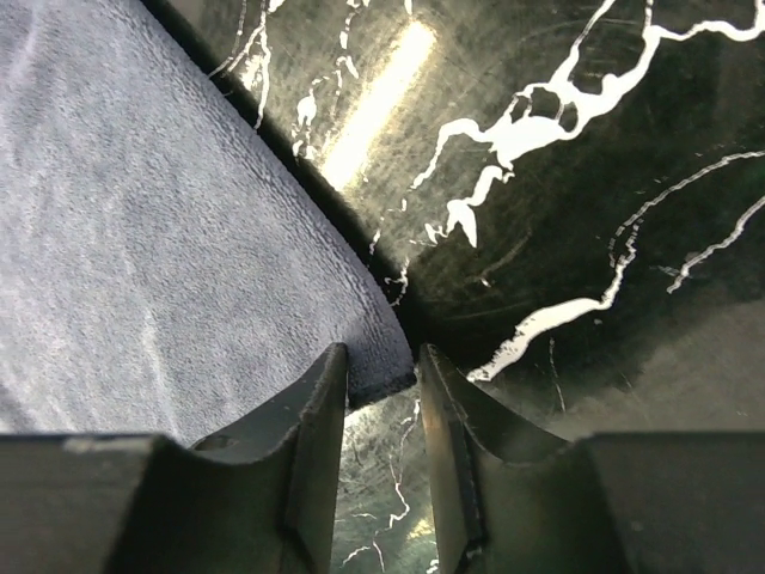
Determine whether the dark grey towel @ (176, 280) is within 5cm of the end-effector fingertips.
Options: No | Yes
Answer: No
